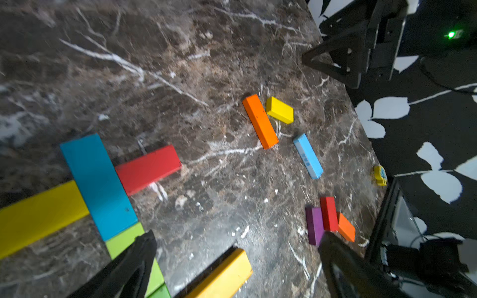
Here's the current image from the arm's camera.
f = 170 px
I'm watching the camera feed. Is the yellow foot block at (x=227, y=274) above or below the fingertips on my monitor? In the picture, the yellow foot block at (x=227, y=274) is below the fingertips.
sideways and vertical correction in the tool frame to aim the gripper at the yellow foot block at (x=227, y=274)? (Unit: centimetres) Go 0.8 centimetres left and 12.9 centimetres down.
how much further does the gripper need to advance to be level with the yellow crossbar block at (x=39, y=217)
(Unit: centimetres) 3.0 centimetres or so.
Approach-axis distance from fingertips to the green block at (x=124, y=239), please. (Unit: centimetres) Around 3.8 centimetres forward.
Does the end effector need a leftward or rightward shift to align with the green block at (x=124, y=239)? My answer: left.
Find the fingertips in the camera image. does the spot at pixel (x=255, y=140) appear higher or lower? The spot at pixel (x=255, y=140) is higher in the camera image.
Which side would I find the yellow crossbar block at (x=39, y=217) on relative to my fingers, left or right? Left!
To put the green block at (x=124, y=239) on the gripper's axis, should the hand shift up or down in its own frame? Move the gripper down.
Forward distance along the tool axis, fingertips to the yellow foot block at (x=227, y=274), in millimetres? 48 millimetres in the pointing direction.
